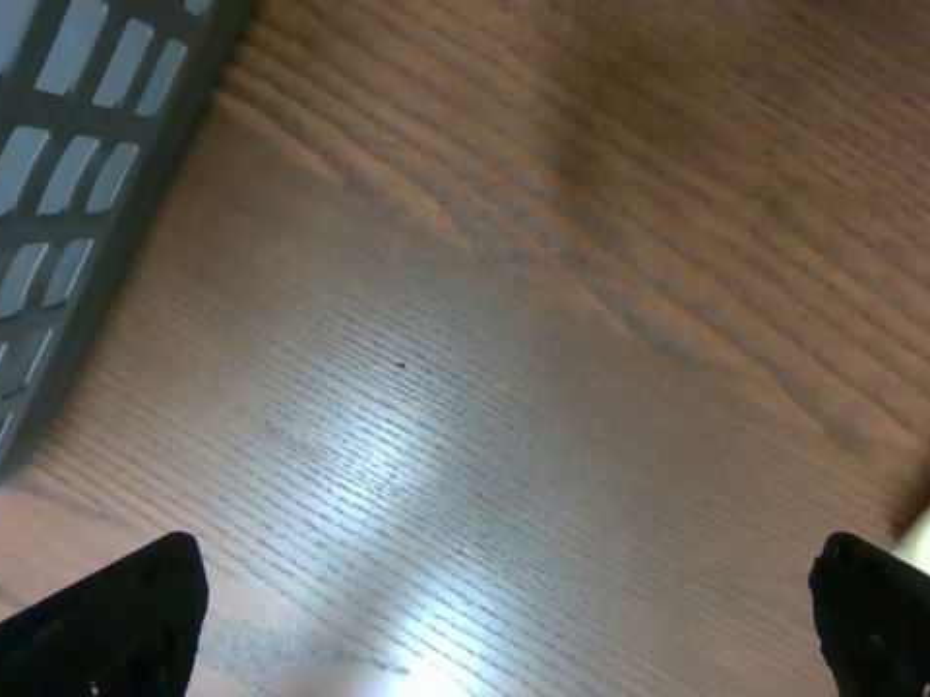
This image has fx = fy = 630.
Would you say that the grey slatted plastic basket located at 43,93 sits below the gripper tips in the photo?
No
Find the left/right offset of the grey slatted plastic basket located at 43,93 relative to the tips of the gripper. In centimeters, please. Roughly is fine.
Left: 11 centimeters
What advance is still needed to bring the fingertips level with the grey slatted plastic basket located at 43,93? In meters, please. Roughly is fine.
0.09 meters
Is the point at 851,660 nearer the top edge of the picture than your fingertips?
No
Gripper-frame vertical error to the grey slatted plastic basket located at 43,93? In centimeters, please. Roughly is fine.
Up: 6 centimeters
